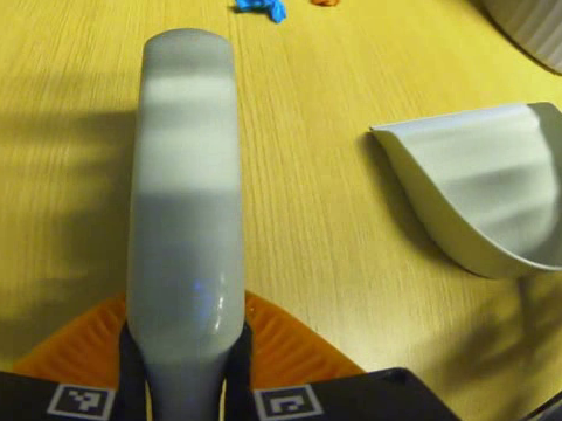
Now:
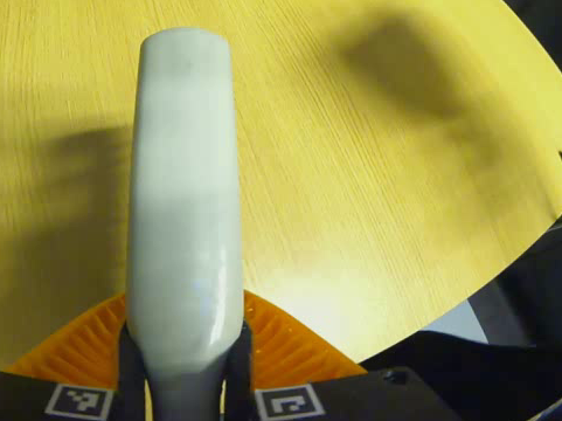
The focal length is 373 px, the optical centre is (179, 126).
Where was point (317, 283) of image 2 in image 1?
hidden
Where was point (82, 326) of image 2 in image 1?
on the gripper
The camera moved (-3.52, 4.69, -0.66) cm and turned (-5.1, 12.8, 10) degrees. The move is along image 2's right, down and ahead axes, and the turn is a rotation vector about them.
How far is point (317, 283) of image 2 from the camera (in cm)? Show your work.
Match in image 1: hidden, so can't triangulate
Estimated depth ~ 22.1 cm
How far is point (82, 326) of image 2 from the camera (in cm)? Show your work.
Match in image 1: it moves with the camera, so can't triangulate
Estimated depth ~ 10.3 cm
